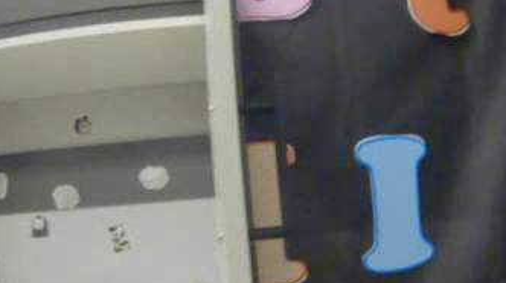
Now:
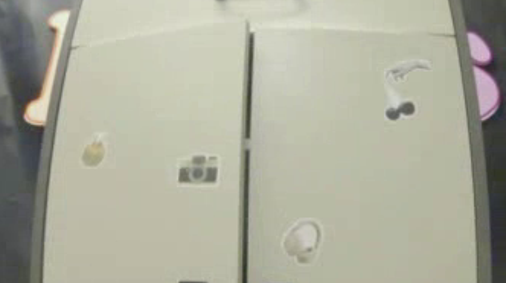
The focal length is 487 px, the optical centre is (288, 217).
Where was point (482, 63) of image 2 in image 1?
out of view
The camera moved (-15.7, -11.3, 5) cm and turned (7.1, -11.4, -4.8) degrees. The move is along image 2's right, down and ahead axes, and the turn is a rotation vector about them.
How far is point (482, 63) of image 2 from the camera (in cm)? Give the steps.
Match in image 1: out of view, so can't triangulate
Depth ≈ 93.4 cm
